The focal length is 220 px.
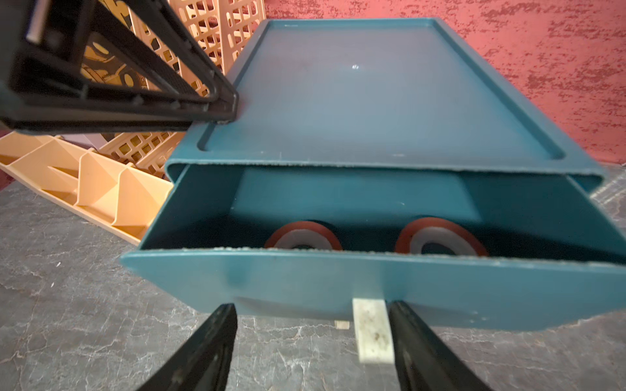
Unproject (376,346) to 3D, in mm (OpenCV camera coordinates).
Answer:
(24, 52, 79)

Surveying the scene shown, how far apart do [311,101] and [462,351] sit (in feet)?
0.939

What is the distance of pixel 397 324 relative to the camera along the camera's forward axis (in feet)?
0.288

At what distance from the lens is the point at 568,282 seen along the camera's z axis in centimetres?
7.6

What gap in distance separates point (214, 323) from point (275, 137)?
0.259ft

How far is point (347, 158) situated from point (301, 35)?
6.46 inches

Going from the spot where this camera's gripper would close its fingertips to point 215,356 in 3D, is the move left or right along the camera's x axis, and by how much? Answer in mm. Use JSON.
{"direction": "left", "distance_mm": 35}

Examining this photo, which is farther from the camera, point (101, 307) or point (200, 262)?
point (101, 307)

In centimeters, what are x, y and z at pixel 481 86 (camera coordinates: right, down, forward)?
(10.8, -6.1, 13.7)

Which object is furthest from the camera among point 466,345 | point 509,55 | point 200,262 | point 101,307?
point 509,55

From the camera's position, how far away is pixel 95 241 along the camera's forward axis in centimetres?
33.0

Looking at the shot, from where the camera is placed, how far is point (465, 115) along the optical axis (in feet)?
0.385

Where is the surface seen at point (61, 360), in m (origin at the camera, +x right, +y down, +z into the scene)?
(-0.271, 0.173, 0.240)

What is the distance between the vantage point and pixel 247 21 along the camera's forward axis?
0.315 m

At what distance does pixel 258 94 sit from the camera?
13.9 centimetres

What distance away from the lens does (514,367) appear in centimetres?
22.7

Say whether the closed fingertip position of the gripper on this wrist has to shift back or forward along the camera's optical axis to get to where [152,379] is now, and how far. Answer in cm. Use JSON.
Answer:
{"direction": "back", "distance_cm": 3.5}

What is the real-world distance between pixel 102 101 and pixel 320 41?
0.176m

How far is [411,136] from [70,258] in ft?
1.503

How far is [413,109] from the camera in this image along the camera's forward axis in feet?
0.405

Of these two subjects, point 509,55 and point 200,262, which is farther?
point 509,55

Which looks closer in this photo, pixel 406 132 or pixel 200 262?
pixel 200 262

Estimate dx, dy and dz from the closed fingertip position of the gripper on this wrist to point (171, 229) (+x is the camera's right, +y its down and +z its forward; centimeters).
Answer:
(-6.7, -3.4, 1.1)

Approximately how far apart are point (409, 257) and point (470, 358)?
0.838ft

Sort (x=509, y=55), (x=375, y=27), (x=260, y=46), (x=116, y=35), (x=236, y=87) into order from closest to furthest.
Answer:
(x=116, y=35) < (x=236, y=87) < (x=260, y=46) < (x=375, y=27) < (x=509, y=55)

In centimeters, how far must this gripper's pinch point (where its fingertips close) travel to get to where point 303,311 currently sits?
2.4

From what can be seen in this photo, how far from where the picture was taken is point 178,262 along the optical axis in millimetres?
84
